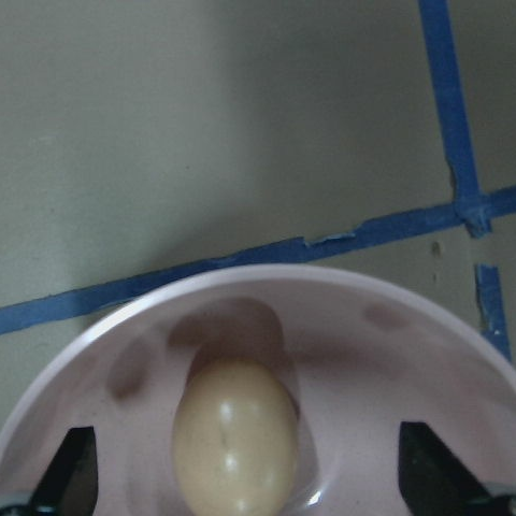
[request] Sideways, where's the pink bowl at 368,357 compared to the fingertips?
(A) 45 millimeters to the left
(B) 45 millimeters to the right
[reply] B
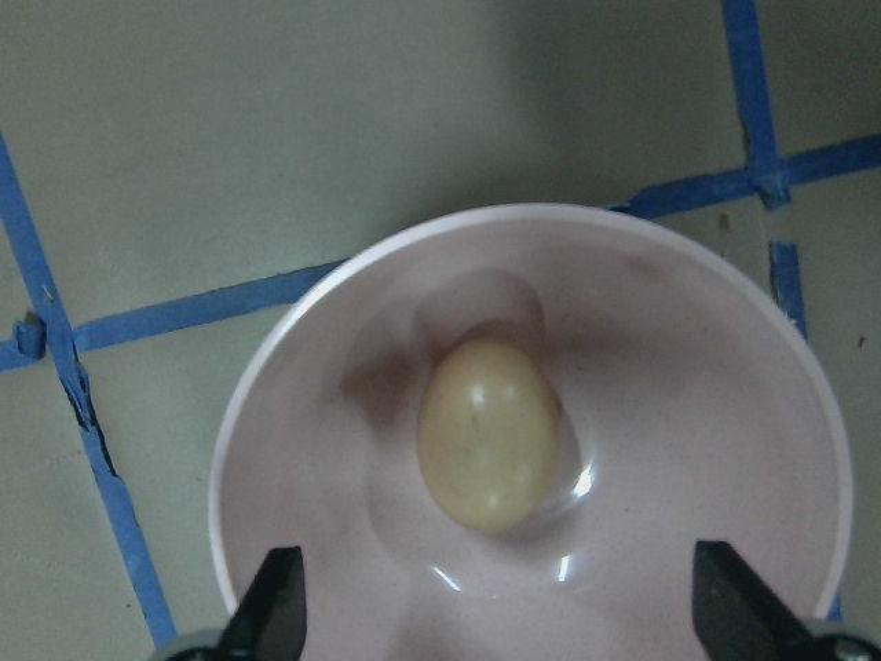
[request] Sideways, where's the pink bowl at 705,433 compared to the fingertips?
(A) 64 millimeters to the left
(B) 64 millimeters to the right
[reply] B
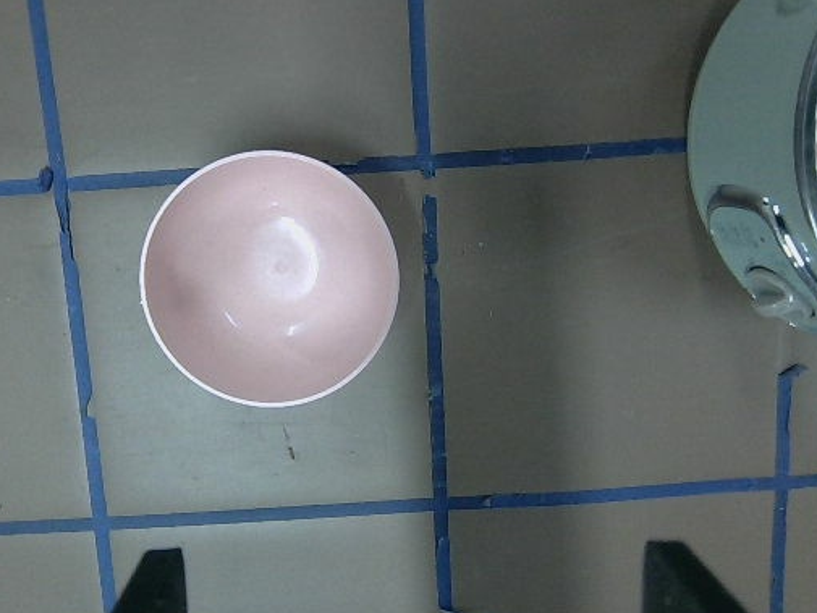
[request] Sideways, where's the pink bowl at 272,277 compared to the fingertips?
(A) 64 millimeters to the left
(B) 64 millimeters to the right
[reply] A
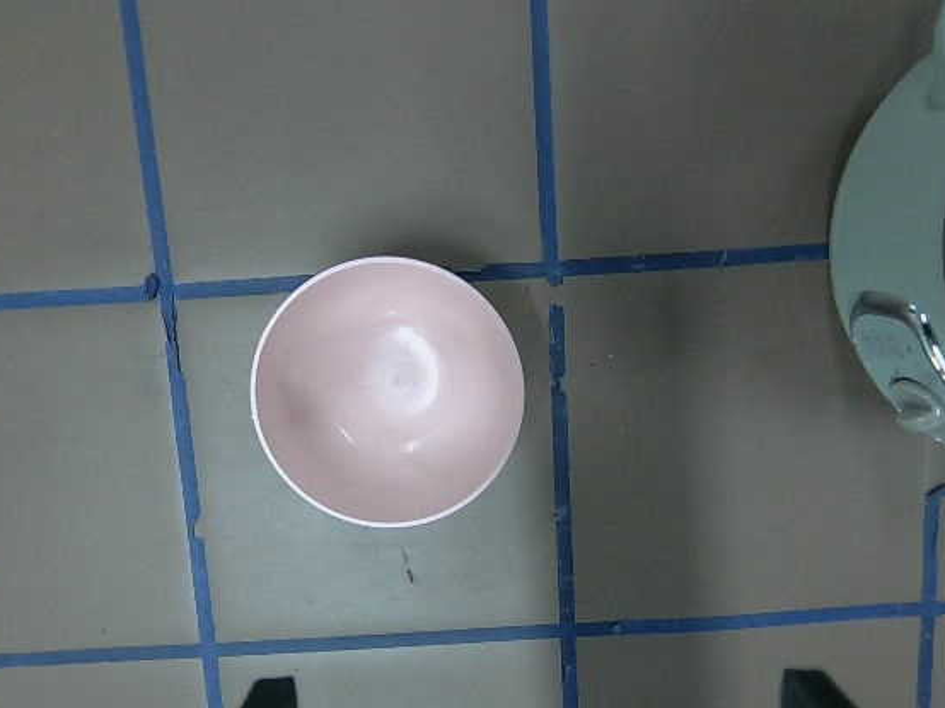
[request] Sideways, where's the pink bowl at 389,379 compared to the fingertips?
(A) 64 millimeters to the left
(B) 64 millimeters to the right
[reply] A
